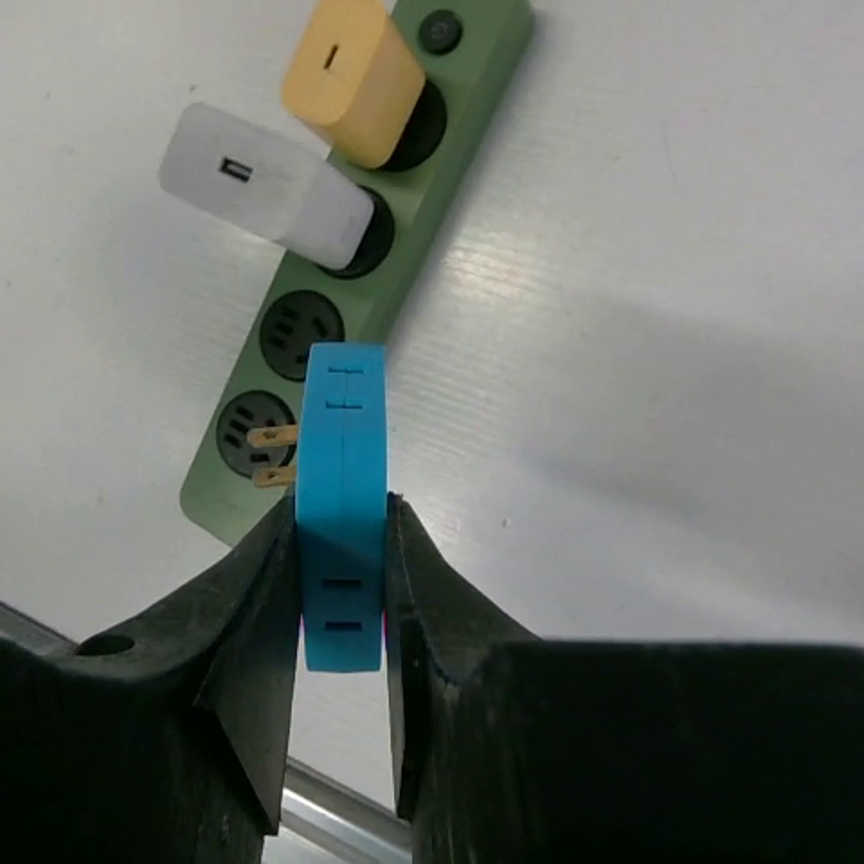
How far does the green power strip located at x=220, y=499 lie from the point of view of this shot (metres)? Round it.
Roughly 0.30m
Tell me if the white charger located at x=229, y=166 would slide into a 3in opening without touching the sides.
Yes
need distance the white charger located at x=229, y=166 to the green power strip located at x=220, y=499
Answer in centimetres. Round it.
Roughly 14cm
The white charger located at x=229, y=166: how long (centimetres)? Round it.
Roughly 7cm
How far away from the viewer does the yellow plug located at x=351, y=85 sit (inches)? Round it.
Roughly 9in
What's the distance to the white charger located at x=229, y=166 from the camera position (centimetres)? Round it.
Roughly 23cm
